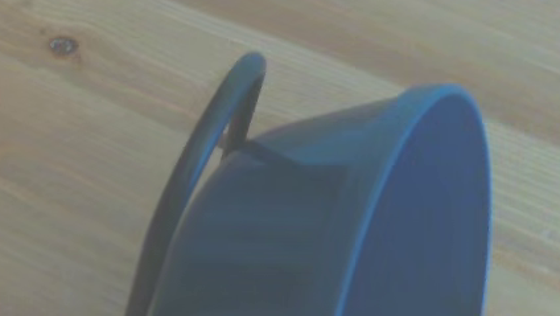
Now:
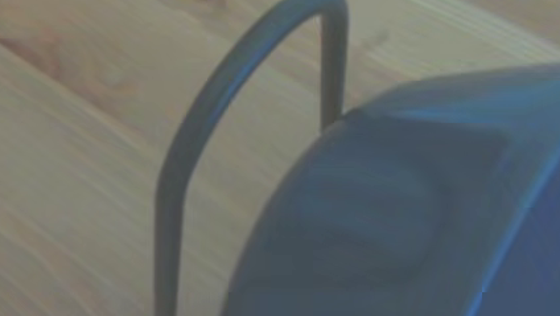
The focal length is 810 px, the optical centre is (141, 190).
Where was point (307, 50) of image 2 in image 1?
[161, 94]
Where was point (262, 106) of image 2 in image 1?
[133, 148]
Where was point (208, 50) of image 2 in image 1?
[73, 102]
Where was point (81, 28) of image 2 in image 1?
out of view
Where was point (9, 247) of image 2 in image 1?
out of view
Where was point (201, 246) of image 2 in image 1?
[103, 283]
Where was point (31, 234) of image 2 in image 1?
out of view
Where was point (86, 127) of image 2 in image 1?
out of view
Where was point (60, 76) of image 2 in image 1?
out of view
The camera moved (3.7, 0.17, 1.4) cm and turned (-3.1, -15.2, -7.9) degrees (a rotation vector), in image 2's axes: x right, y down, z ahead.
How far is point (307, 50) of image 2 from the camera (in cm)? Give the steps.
In image 1: (161, 94)
Lens distortion: small
Without the rotation = (161, 94) rotated by (3.1, 15.2, 7.9) degrees = (400, 63)
Shift in x = 400 - 307 = 93 px
Pixels from centre = 400 - 141 = 259 px
Depth = (focal length · move right - pixels from centre · move ahead) / shift = (810 · 3.7 - 259 · 1.4) / 93 = (2997 - 362.6) / 93 = 2634.4 / 93 = 28.3 cm
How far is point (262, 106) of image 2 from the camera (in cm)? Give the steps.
In image 1: (133, 148)
Lens distortion: small
Without the rotation = (133, 148) rotated by (3.1, 15.2, 7.9) degrees = (362, 116)
Shift in x = 362 - 262 = 100 px
Pixels from centre = 362 - 141 = 221 px
Depth = (focal length · move right - pixels from centre · move ahead) / shift = (810 · 3.7 - 221 · 1.4) / 100 = (2997 - 309.4) / 100 = 2687.6 / 100 = 26.9 cm
